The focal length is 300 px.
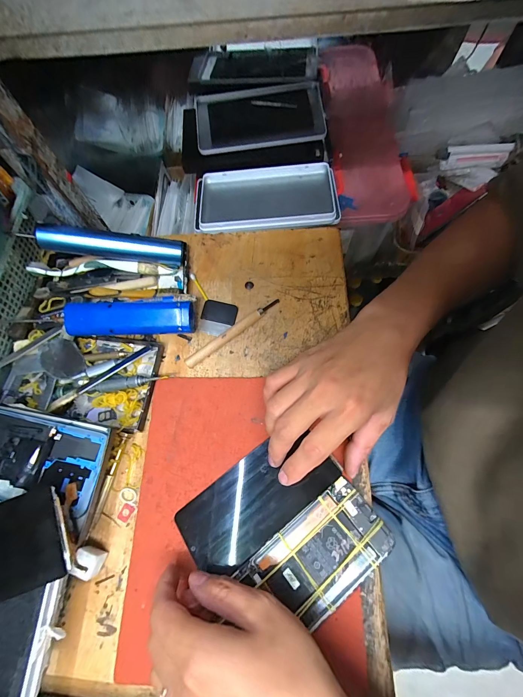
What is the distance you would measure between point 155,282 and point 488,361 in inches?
14.28

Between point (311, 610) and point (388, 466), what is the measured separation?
24.6 cm

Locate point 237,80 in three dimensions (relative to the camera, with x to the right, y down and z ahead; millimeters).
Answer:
(-34, -374, 417)

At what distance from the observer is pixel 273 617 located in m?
0.20

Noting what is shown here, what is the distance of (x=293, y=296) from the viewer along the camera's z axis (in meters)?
0.35

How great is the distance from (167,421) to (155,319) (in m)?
0.10

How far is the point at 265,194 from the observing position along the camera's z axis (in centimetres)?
43.9

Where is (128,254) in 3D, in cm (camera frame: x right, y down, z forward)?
(-15.3, -10.8, 34.4)

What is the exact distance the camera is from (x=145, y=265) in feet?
1.18

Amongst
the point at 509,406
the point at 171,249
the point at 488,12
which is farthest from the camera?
the point at 171,249

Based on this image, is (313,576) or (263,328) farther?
(263,328)

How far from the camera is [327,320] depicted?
34.0 cm

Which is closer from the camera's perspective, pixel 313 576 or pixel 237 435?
pixel 313 576

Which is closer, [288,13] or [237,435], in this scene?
[288,13]

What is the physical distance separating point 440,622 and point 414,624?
0.03m

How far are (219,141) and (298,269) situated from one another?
236 millimetres

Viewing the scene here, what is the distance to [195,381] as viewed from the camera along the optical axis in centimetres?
32.1

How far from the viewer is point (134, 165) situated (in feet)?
1.88

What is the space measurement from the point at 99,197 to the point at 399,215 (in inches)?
19.46

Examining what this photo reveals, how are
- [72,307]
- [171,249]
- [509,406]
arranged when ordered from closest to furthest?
[509,406], [72,307], [171,249]

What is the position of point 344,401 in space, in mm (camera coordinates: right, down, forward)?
(62, 40, 226)

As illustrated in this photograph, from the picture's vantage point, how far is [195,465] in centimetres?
29.2

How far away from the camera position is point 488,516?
28.6cm
